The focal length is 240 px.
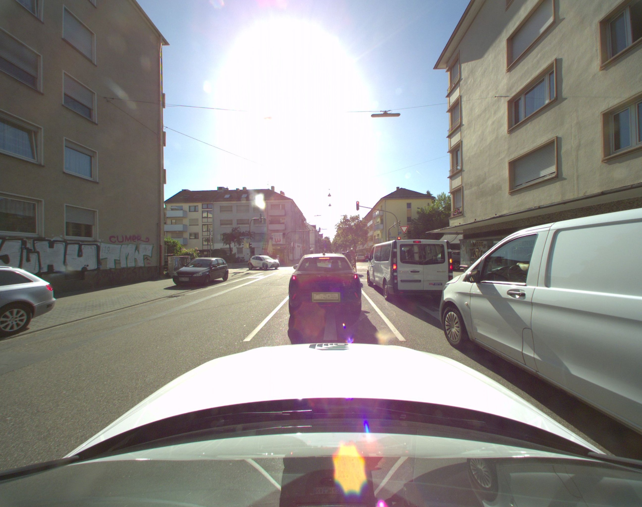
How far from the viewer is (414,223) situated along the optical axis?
143ft

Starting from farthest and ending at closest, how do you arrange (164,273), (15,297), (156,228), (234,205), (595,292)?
(234,205) → (164,273) → (156,228) → (15,297) → (595,292)

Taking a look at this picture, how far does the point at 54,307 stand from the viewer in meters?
5.92

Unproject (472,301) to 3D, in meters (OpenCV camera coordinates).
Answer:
(2.10, 0.69, 3.42)

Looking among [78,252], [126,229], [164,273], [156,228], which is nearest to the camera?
[78,252]

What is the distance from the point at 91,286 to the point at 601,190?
19.8 meters

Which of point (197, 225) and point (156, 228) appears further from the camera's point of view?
point (197, 225)

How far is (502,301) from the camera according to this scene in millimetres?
2839

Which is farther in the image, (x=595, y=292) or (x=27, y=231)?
(x=27, y=231)

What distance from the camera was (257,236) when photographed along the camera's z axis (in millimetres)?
48538

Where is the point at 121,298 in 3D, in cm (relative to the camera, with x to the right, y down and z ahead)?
(-753, 171, 887)

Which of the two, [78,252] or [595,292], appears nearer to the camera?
[595,292]

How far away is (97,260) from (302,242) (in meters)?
53.3

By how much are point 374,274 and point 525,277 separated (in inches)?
286

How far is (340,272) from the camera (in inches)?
221

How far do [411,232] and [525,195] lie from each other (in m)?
32.6

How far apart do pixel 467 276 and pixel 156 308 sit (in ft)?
27.5

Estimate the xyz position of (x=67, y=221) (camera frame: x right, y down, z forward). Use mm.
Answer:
(-10837, -1246, 10098)

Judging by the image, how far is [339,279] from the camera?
553cm

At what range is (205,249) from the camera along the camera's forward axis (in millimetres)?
48790

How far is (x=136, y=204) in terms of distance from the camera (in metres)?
13.6

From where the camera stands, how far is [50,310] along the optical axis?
5.74 meters

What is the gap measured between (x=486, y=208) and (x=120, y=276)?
63.9 ft
